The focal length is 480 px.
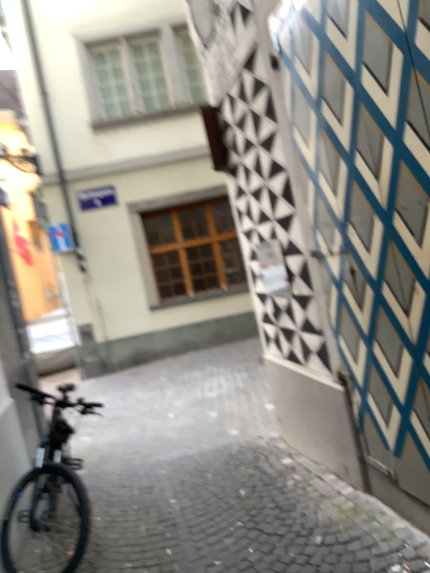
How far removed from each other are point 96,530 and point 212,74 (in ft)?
11.4

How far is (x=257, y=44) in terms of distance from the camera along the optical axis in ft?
9.77

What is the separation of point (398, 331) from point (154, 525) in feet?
6.66

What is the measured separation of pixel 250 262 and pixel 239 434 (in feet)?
5.38

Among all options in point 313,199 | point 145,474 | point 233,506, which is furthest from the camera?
point 145,474

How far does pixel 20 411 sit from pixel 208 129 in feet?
9.08

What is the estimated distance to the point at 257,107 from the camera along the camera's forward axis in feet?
10.4

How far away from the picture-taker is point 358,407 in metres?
2.73

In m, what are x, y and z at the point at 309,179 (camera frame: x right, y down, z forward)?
(0.51, -0.58, 2.67)

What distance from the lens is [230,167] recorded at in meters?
3.97

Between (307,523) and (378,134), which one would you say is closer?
(378,134)

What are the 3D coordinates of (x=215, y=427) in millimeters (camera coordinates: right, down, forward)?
(-8, 1419, 4812)

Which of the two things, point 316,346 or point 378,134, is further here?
point 316,346

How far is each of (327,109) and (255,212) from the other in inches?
55.6

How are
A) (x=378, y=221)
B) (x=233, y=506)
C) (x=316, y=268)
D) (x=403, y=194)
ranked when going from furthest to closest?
(x=233, y=506)
(x=316, y=268)
(x=378, y=221)
(x=403, y=194)

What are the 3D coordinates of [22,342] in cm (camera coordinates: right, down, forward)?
(-192, 57, 480)

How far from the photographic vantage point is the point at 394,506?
2557mm

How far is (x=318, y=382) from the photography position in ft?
10.5

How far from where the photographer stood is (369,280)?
7.58 ft

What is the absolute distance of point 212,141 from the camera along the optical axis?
4184 mm

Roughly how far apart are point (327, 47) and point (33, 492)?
2762 millimetres

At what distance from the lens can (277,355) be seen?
3818 mm

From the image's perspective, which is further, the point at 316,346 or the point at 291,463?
the point at 291,463
